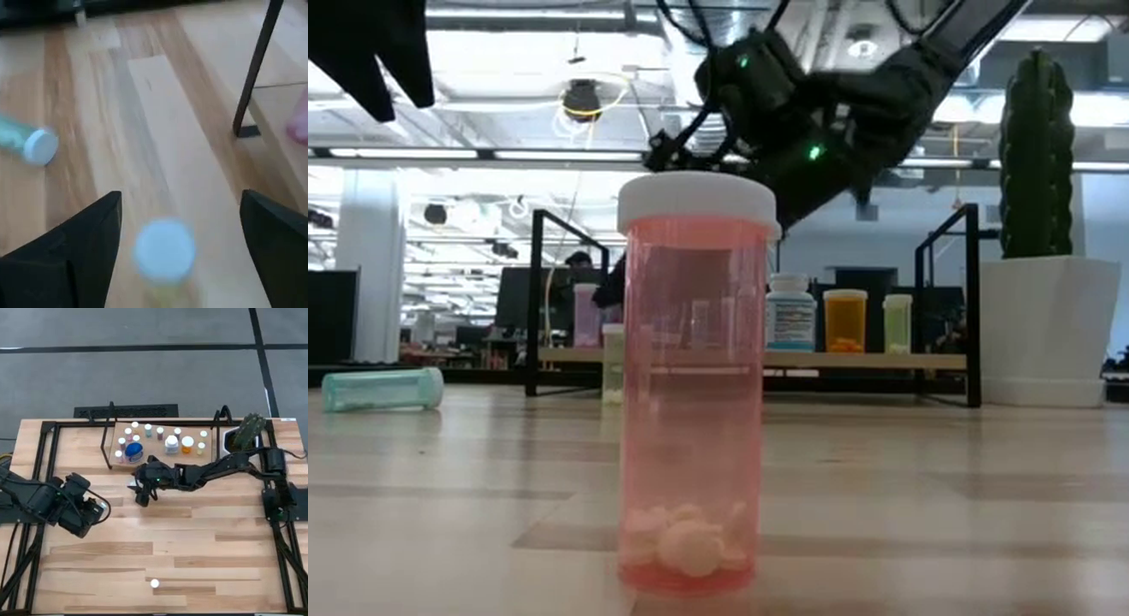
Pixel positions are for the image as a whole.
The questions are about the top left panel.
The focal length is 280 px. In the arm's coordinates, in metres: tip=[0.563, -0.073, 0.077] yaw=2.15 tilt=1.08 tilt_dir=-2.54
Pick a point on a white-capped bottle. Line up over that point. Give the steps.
White-capped bottle: at (163, 251)
Going straight down, the gripper lands at: (182, 222)
Gap right in the picture ≈ -0.008 m
Gap up in the picture ≈ -0.013 m
Picture right, in the arm's axes = (cos(yaw), sin(yaw)) = (cos(2.15), sin(2.15)) = (-0.547, 0.837)
Picture up, in the arm's axes = (-sin(yaw), cos(yaw)) = (-0.837, -0.547)
Move = gap right × picture right + gap up × picture up = -0.008 × (-0.547, 0.837) + (-0.013) × (-0.837, -0.547) = (0.015, 0.000) m
Goal = tip + move = (0.563, -0.073) + (0.015, 0.000) = (0.578, -0.073) m
Distance to move = √(0.015² + 0.000²) = 0.015 m
Lined up before moving (within 0.02 m)? 0.015 < 0.02, so yes
